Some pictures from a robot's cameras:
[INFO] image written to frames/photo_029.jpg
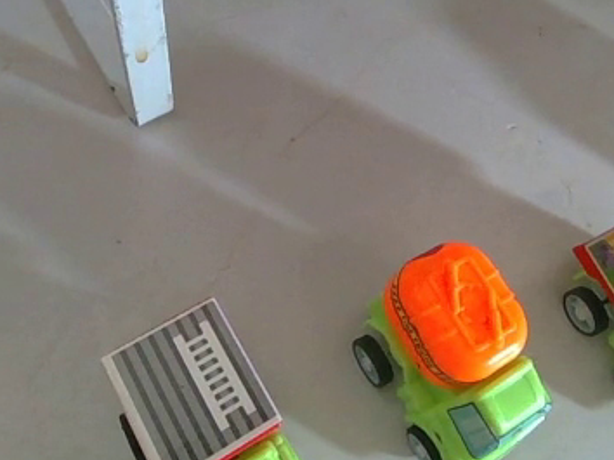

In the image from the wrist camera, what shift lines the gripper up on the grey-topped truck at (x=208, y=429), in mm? left: 14 mm and down: 33 mm
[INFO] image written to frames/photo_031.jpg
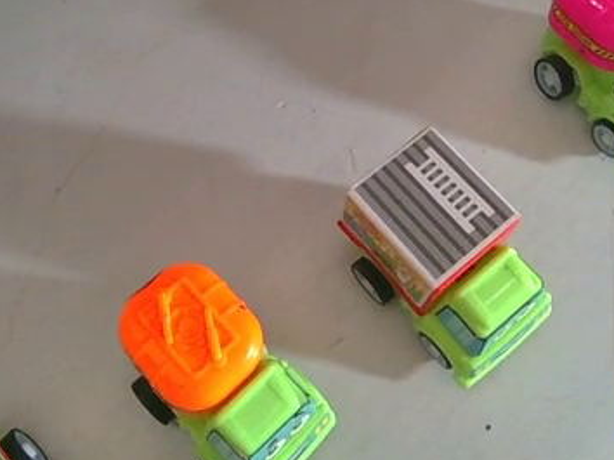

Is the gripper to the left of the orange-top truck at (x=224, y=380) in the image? no
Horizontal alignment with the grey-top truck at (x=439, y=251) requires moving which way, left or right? right
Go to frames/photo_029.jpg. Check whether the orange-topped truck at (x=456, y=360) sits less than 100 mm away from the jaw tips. yes
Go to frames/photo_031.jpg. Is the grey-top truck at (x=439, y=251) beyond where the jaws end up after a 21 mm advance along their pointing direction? yes
